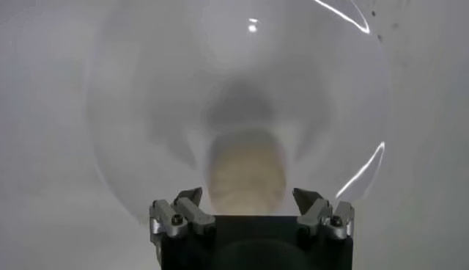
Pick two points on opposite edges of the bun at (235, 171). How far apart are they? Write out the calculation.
Actual span ≈ 8.5 cm
Endpoints: (208, 171), (285, 171)
Apparent span = 285 − 208 = 77 px
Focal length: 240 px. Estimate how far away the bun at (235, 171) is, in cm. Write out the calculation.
Depth = focal length × actual span / apparent span = 240 × 8.5 / 77 = 26.5 cm
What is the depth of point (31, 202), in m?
0.246
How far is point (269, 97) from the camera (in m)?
0.266
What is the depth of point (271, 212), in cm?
26.5
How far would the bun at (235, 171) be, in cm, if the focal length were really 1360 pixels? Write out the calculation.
Depth = focal length × actual span / apparent span = 1360 × 8.5 / 77 = 150.1 cm
